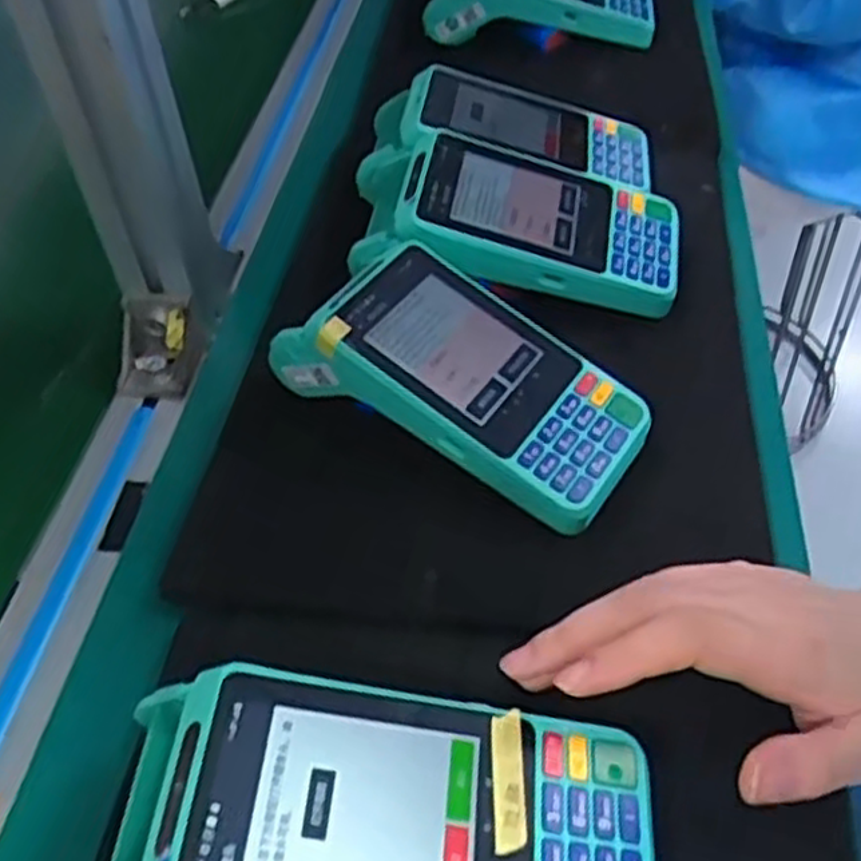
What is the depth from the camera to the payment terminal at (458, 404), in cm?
40.7
